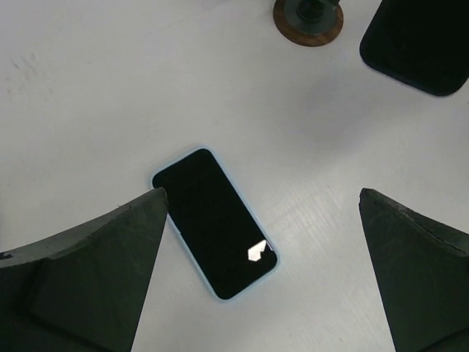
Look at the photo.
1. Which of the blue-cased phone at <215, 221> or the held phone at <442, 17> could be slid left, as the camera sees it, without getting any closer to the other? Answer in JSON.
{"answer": "the blue-cased phone"}
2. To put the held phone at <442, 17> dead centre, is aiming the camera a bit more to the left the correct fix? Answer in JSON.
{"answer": "no"}
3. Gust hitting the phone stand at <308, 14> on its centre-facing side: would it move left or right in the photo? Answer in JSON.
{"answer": "right"}
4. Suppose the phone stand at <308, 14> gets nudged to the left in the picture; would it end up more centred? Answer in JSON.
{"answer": "yes"}
